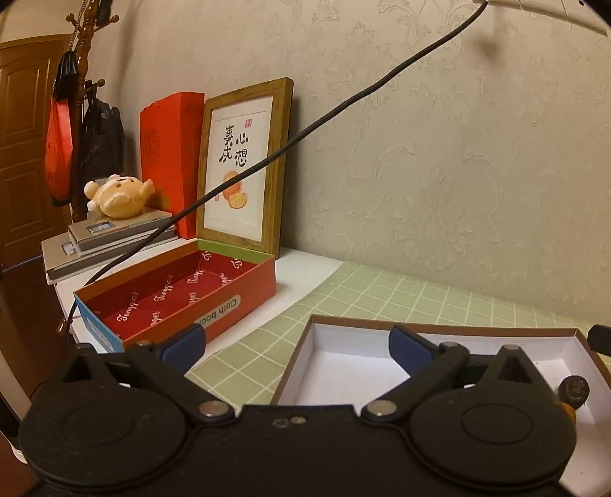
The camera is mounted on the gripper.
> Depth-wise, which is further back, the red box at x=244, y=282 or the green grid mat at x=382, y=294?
green grid mat
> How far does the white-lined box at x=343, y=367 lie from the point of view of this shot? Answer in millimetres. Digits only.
270
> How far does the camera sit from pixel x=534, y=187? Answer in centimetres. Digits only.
30.8
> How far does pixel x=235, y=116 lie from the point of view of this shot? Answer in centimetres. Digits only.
53.8
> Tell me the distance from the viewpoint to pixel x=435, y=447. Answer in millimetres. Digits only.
44
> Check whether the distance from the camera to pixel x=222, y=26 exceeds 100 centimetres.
No.
